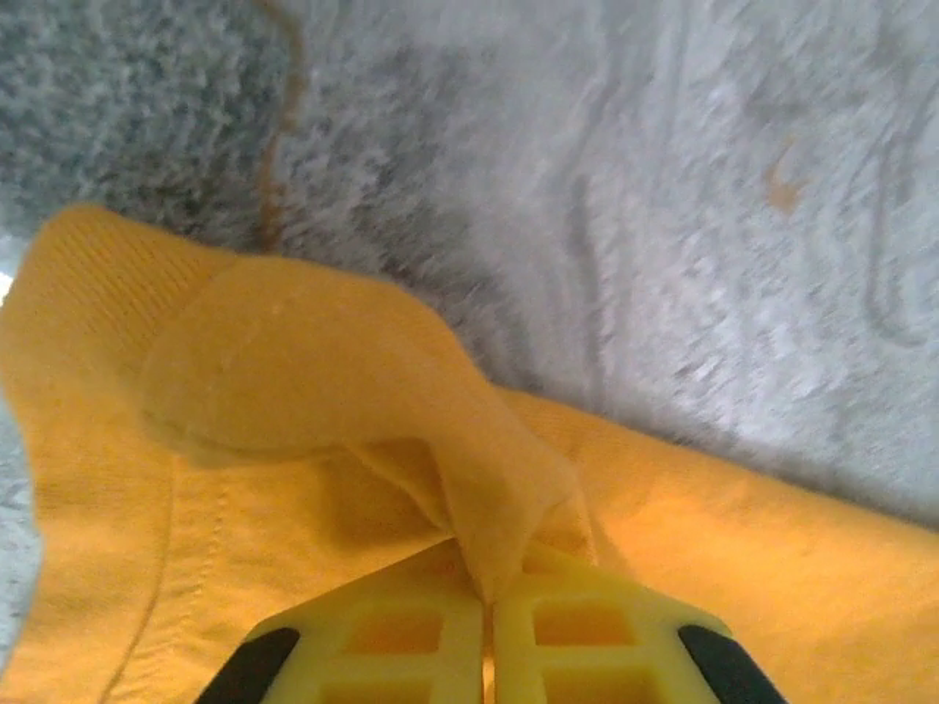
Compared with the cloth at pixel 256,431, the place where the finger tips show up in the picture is lower.
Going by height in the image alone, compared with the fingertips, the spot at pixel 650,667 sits lower.
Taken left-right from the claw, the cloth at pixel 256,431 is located 0.029 metres to the left.
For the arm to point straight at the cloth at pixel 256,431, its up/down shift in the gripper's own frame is 0.031 metres up.
